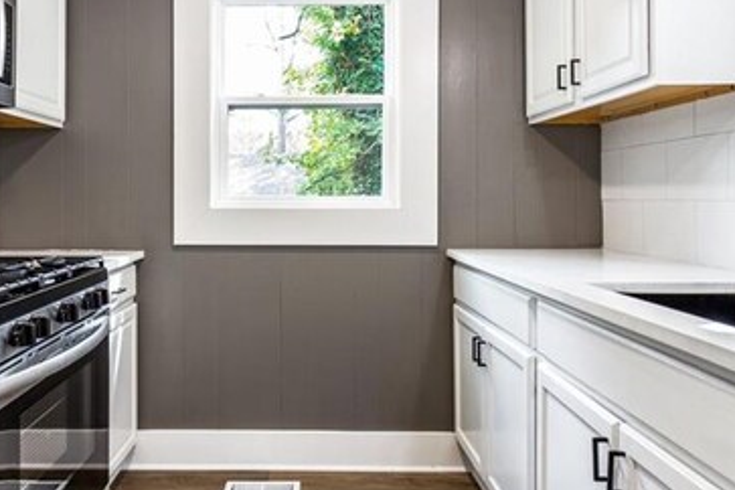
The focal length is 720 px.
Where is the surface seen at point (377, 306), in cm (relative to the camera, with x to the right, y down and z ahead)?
(4, 26, 302)

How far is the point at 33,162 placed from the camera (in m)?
2.88

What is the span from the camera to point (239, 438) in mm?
2975

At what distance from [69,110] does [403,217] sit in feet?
4.83

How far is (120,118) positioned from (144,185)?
299 mm

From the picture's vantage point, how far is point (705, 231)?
92.1 inches

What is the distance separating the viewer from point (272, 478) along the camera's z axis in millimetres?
2865

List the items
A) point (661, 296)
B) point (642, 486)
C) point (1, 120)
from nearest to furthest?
point (642, 486) → point (661, 296) → point (1, 120)

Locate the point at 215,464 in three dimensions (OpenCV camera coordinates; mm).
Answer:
(-636, 912, 2955)

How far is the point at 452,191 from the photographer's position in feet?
9.96

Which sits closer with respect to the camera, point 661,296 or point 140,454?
point 661,296

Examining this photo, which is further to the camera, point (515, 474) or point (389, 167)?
point (389, 167)

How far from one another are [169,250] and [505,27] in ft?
5.52

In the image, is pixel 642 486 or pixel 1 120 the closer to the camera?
pixel 642 486

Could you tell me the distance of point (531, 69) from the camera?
2947mm

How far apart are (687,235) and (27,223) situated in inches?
98.8

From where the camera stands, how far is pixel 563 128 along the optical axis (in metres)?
3.07

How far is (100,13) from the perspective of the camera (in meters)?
2.88

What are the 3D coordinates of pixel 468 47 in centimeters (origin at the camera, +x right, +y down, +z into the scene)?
(41, -82, 301)

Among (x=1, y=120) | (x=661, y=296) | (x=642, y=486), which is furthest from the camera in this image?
(x=1, y=120)

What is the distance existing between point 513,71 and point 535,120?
0.78ft

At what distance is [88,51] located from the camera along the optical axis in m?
2.88

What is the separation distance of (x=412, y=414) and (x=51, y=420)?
1.67 meters
